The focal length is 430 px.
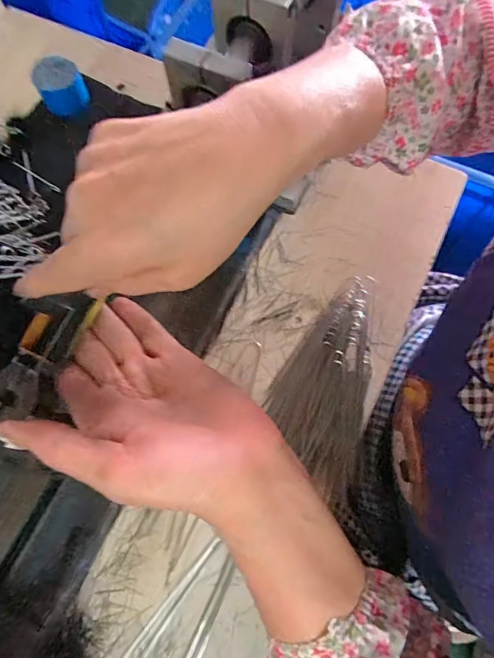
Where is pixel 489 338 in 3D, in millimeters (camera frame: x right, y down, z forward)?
(136, 6, 244)

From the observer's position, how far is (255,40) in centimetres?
33.0

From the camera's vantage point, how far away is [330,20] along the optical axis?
37.1cm

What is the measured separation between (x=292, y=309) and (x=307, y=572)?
25.0cm

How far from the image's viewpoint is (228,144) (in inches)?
7.26

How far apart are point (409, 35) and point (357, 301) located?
8.81 inches

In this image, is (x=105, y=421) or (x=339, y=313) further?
(x=339, y=313)

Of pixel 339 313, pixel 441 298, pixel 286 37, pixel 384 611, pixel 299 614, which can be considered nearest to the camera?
pixel 299 614

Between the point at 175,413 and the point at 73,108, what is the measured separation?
1.371 ft

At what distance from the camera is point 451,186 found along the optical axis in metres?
0.45

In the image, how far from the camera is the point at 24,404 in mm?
239

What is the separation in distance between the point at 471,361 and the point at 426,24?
18.2cm

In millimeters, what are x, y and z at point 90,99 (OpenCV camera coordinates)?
(-177, -260, 493)

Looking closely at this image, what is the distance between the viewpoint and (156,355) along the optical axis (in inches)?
10.18

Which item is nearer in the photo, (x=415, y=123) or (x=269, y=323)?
(x=415, y=123)

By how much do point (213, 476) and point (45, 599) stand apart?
0.24 meters

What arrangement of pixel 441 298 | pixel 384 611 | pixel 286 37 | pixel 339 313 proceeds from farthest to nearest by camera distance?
pixel 441 298, pixel 339 313, pixel 286 37, pixel 384 611

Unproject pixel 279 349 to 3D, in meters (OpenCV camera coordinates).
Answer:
(0.031, 0.019, 0.410)

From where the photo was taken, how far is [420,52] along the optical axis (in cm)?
22.2

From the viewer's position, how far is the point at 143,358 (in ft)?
0.83

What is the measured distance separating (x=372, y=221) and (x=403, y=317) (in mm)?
111

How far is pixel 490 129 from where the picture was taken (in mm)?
276
